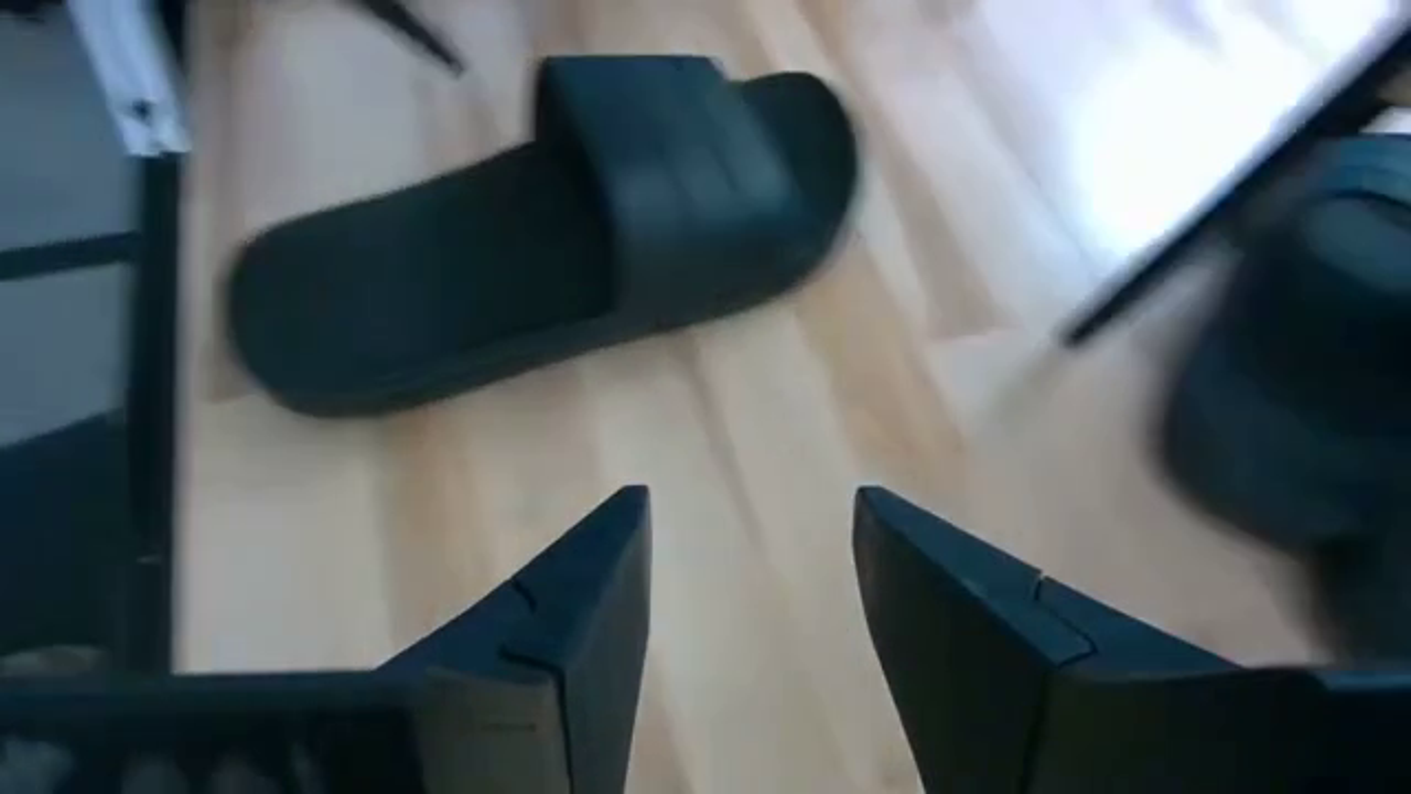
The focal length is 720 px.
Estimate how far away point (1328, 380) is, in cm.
27.7
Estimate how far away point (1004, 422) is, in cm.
28.0
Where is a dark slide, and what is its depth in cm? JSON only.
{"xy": [640, 223], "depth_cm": 23.5}
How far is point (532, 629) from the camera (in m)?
0.066
